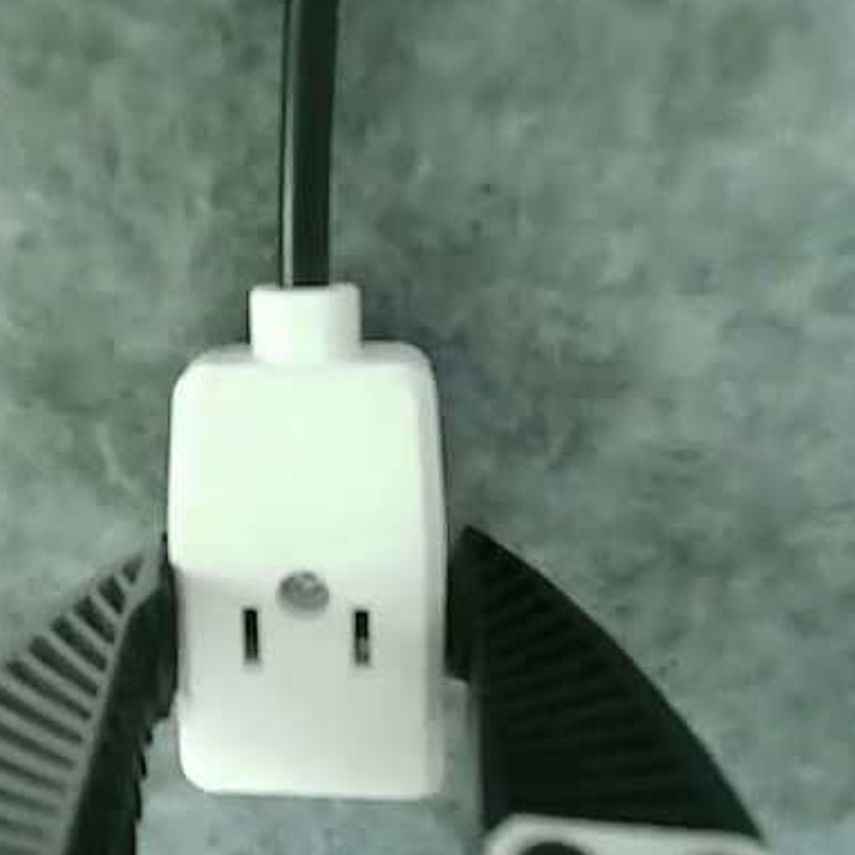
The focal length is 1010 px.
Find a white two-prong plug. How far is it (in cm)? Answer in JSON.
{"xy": [305, 433], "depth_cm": 10.8}
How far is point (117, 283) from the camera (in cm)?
12.1
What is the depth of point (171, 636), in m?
0.114
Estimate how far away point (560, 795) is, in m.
0.083
